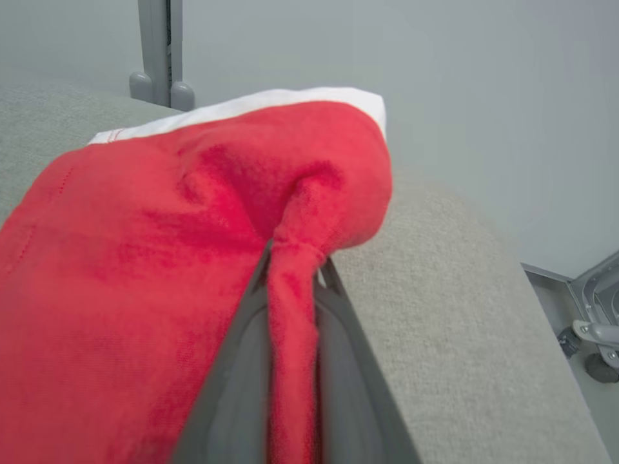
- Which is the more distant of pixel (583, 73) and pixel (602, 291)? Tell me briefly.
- Pixel (602, 291), it's more distant.
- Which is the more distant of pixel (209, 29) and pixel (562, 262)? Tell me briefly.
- Pixel (562, 262), it's more distant.
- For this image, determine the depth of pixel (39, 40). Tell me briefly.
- It's 0.453 m away.
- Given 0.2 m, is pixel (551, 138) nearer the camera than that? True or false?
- false
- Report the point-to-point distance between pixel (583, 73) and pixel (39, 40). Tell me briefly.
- Around 0.822 m.
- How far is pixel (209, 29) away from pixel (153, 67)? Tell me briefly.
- Best guess: 0.117 m.
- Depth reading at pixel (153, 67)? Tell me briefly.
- 0.484 m.
